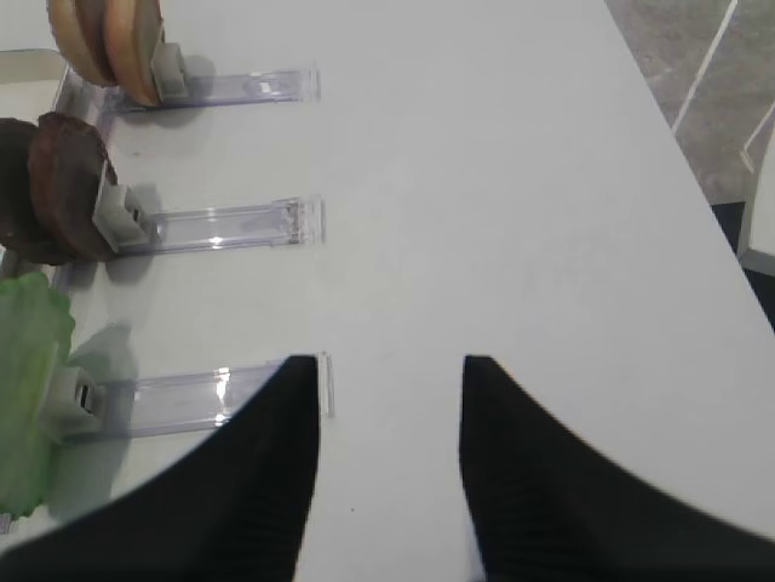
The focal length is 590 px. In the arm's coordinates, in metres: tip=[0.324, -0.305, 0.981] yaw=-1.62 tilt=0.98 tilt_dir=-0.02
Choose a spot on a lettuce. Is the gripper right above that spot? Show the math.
Lettuce: at (36, 321)
Going straight down, the gripper lands at: (405, 578)
Offset right in the image ≈ -0.181 m
Offset up in the image ≈ 0.107 m
Image right, in the arm's axes = (cos(yaw), sin(yaw)) = (cos(-1.62), sin(-1.62)) = (-0.049, -0.999)
Image up, in the arm's axes = (-sin(yaw), cos(yaw)) = (0.999, -0.049)
Move = offset right × image right + offset up × image up = -0.181 × (-0.049, -0.999) + 0.107 × (0.999, -0.049) = (0.116, 0.176) m
Goal = tip + move = (0.324, -0.305) + (0.116, 0.176) = (0.440, -0.129) m
Length of the move = √(0.116² + 0.176²) = 0.211 m
Lined up (within 0.02 m)? 0.211 ≥ 0.02, so no
